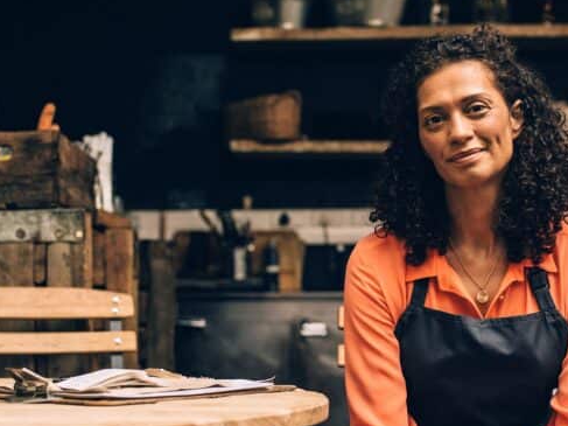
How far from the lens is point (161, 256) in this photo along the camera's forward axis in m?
3.43

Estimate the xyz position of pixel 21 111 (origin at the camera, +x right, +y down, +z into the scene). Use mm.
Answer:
(-1374, -530, 5362)

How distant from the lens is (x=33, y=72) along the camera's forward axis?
5.38 metres

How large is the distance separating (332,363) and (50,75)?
2.28 meters

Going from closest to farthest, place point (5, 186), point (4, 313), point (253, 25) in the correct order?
point (4, 313)
point (5, 186)
point (253, 25)

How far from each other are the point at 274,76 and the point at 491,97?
3.60 m

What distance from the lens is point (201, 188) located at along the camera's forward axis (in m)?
5.24

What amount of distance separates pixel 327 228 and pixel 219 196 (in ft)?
1.90

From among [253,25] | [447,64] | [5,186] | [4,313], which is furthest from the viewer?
[253,25]

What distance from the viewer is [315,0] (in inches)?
205

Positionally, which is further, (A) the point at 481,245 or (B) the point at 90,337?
(B) the point at 90,337

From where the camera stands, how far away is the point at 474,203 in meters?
1.81

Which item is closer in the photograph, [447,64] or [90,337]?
[447,64]

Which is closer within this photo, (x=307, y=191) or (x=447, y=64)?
(x=447, y=64)

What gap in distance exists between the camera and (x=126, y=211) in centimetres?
522

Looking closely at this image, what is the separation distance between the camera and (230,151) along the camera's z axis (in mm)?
5024

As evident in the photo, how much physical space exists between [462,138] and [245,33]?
332 cm

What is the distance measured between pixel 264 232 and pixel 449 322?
313 cm

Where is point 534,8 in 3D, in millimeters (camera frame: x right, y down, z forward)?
(1259, -1023, 5120)

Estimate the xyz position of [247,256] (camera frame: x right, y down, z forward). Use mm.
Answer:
(-166, 200, 4674)

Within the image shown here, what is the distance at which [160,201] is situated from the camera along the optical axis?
5.23 metres

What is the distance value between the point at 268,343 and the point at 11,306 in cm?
209

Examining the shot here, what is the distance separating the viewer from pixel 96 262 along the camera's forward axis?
114 inches
